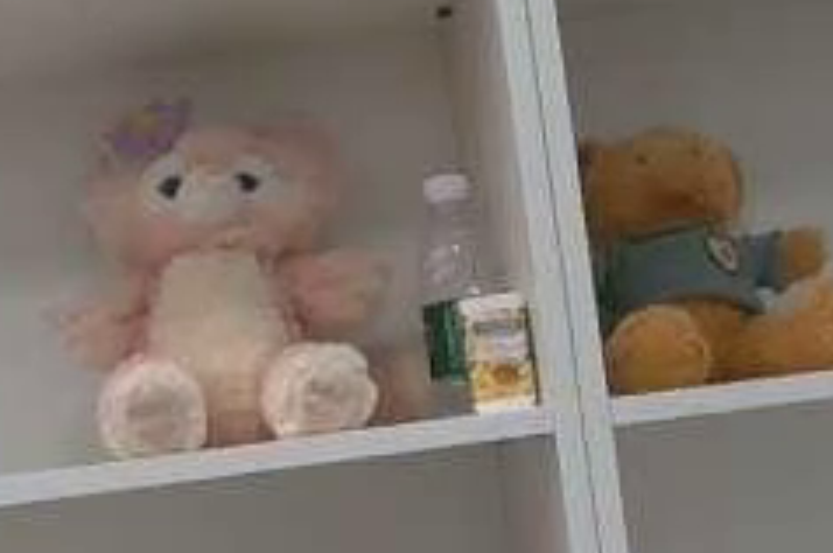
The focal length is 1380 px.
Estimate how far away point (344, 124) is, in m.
1.130
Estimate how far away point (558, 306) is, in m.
0.903
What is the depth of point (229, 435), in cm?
97.4
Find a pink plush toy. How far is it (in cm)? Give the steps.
Pixel: (222, 351)
Edge pixels: (124, 277), (378, 299)
Size in pixels = sqrt((378 - 124)**2 + (299 - 277)**2) = 255 px
Actual size ~ 18.9 cm
Depth = focal length * actual size / size in pixels = 1380 * 18.9 / 255 = 102.3 cm
